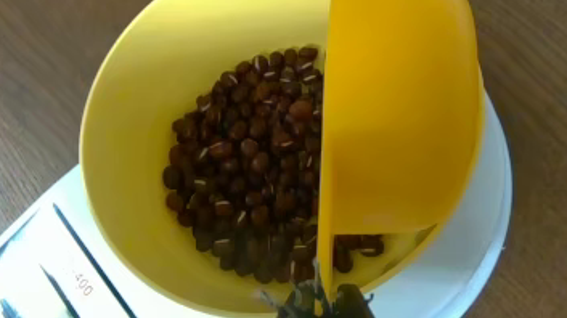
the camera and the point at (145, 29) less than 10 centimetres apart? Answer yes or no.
no

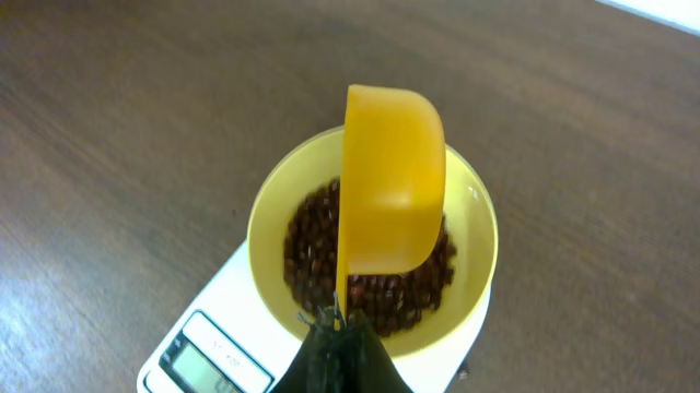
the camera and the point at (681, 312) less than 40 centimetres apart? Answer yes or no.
yes

